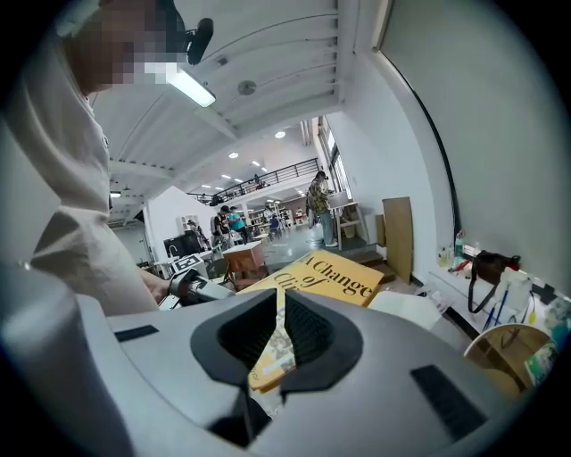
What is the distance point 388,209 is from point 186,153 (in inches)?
147.68

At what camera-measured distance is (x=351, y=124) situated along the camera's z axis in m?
1.827

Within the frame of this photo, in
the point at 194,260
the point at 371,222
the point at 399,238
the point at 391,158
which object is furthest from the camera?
the point at 371,222

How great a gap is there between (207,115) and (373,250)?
125.70 inches

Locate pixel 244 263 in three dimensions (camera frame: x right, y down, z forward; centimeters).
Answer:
(-65.4, 64.1, 216.5)

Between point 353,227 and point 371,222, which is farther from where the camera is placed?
point 353,227

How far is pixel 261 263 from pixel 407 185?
2359mm

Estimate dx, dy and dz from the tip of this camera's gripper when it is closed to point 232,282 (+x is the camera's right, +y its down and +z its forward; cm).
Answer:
(-87.6, 92.4, 202.2)

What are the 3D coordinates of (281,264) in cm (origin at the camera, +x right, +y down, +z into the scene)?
(-4.7, 72.8, 244.8)

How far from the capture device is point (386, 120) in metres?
0.988

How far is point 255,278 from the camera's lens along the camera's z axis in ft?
7.798

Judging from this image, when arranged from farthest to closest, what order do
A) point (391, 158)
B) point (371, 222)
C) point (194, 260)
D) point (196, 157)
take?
1. point (196, 157)
2. point (371, 222)
3. point (391, 158)
4. point (194, 260)

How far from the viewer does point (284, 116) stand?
6.403 feet

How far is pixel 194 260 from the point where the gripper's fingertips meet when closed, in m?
0.262

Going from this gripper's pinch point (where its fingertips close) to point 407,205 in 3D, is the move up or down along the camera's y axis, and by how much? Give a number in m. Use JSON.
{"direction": "up", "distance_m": 0.262}

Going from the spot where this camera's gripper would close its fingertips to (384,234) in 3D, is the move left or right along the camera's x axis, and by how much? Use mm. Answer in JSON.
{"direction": "right", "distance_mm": 1527}

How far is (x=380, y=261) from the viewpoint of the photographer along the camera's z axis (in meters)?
1.684

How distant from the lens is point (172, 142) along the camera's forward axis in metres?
1.783

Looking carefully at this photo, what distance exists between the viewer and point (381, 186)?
1603 mm

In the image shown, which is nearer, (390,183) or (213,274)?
(390,183)

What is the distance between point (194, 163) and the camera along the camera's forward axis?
8.038 ft

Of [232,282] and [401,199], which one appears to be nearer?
[401,199]

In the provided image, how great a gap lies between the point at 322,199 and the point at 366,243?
1.123m

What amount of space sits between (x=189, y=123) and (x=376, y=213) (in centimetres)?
337.5

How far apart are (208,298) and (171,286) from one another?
0.283 ft

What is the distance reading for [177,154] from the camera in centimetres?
219.8

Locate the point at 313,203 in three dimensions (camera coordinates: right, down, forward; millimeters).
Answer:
(571, -416, 2547)
